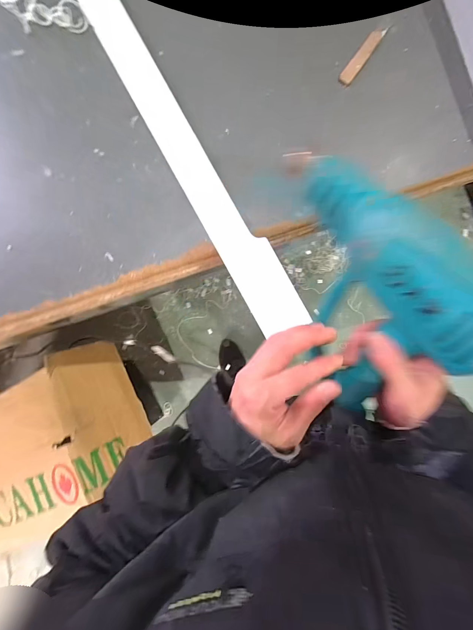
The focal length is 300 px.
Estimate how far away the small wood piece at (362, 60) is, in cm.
49.3
